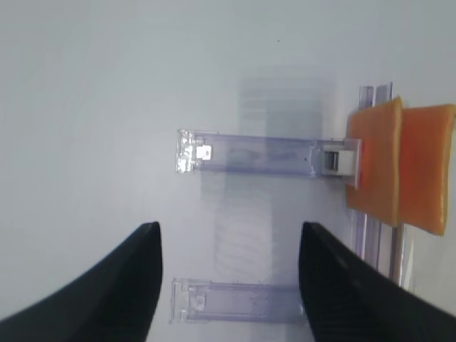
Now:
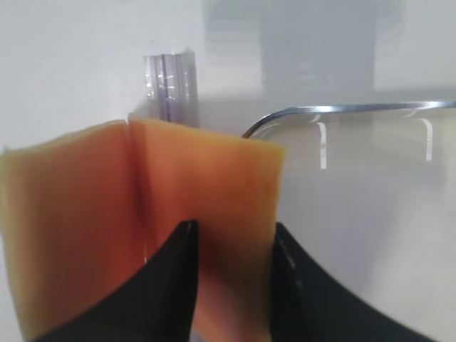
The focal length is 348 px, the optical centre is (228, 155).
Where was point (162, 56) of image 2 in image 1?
[369, 87]
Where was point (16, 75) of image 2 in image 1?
[292, 89]
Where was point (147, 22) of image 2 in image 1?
[364, 71]
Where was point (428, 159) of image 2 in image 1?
out of view
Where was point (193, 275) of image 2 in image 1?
on the gripper
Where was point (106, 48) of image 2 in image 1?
[341, 81]
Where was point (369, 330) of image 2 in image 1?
on the gripper
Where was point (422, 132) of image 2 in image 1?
out of view
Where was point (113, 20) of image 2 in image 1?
[348, 68]
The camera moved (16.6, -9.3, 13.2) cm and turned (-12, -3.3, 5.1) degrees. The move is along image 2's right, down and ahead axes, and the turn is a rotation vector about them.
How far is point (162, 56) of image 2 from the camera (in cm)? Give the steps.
Same point in image 1: (369, 87)
Lens distortion: small
Without the rotation = (369, 87) rotated by (12, 3.3, -5.1) degrees = (393, -11)
Disparity in x = 393 - 162 = 231 px
Pixels from centre = 393 - 228 = 165 px
Depth = (focal length × move right - pixels from centre × move ahead) / disparity = (348 × 16.6 - 165 × 13.2) / 231 = (5776.8 - 2178) / 231 = 3598.8 / 231 = 15.6 cm
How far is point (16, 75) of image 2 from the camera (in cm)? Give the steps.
Same point in image 1: (292, 89)
Lens distortion: small
Without the rotation = (292, 89) rotated by (12, 3.3, -5.1) degrees = (308, 1)
Disparity in x = 308 - 16 = 292 px
Pixels from centre = 308 - 228 = 80 px
Depth = (focal length × move right - pixels from centre × move ahead) / disparity = (348 × 16.6 - 80 × 13.2) / 292 = (5776.8 - 1056) / 292 = 4720.8 / 292 = 16.2 cm
